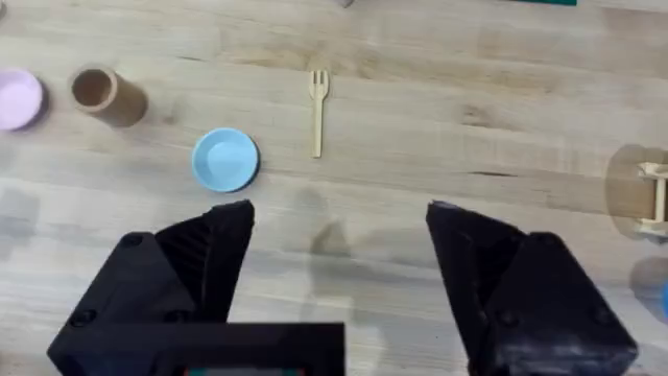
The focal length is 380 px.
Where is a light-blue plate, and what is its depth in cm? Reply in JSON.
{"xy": [225, 160], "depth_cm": 46.3}
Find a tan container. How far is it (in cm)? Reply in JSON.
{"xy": [102, 93], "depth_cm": 45.8}
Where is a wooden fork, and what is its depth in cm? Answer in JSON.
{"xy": [317, 110], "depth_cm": 47.2}
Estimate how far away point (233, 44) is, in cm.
49.1
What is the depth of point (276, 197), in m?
0.46
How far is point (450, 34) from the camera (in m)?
0.49
